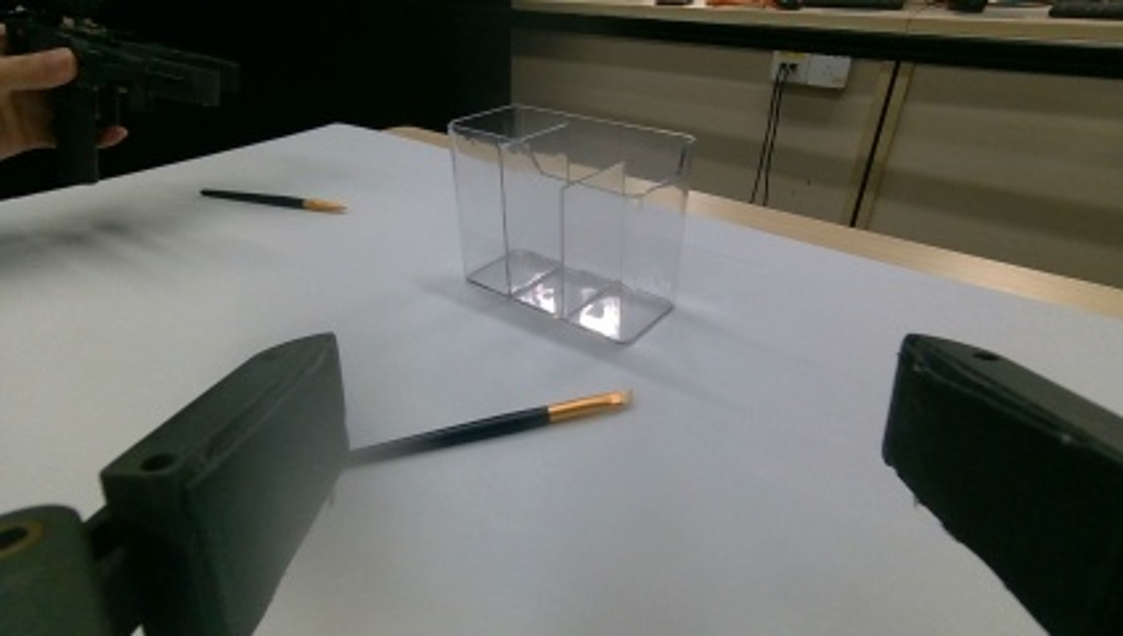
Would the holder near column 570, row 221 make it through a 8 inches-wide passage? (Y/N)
Y
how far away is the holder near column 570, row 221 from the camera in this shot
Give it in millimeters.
Maybe 293 millimeters.
